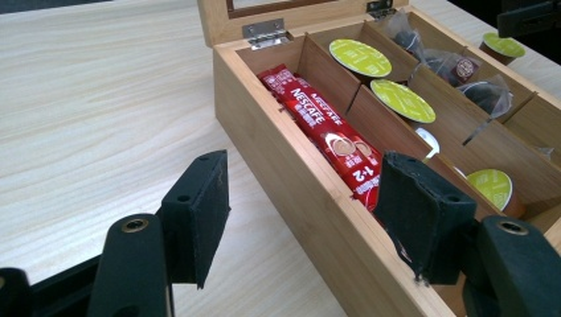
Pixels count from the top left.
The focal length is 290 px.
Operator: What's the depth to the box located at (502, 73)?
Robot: 24.8 centimetres
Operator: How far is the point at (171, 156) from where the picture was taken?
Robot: 23.6 centimetres
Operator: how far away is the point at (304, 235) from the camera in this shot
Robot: 19.3 centimetres
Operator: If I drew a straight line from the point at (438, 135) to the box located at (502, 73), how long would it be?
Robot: 8.1 centimetres
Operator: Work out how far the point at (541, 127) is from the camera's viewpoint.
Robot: 23.8 centimetres
